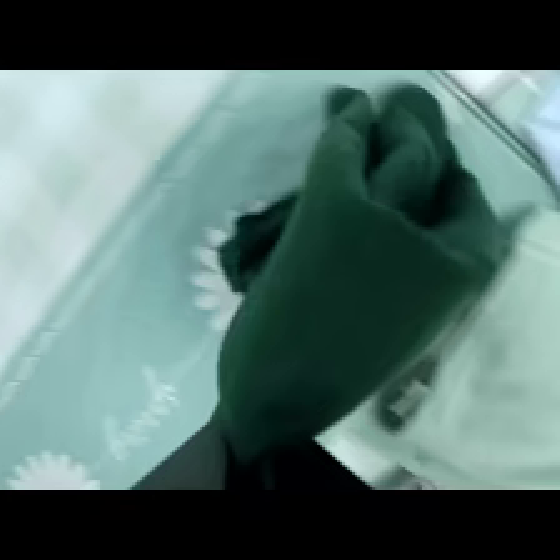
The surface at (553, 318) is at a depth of 39 cm.
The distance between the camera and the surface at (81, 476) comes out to 54 cm.
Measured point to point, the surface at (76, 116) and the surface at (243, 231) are 17 cm apart.
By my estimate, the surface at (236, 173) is 44 cm from the camera.
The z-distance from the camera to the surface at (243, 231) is 44 cm.
